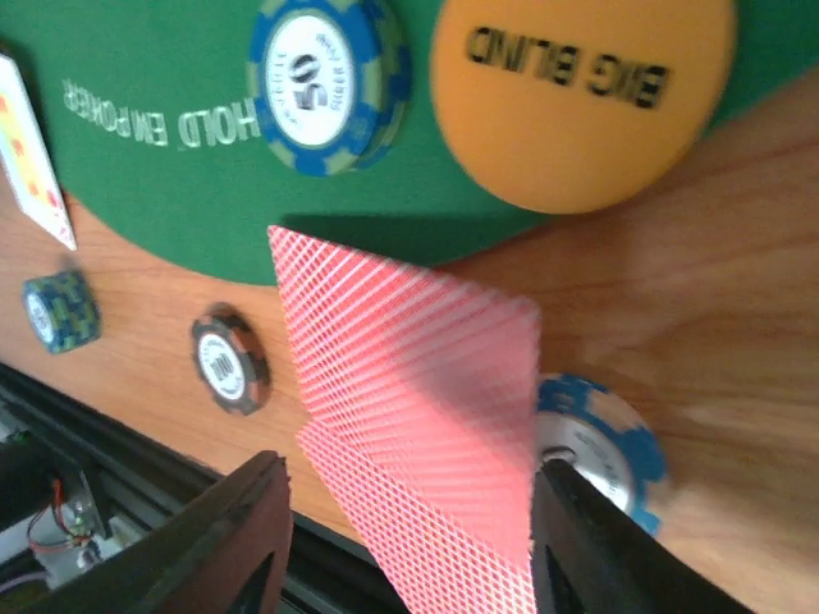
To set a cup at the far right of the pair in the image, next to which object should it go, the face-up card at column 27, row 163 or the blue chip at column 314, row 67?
the blue chip
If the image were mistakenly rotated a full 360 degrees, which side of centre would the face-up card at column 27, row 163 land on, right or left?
left
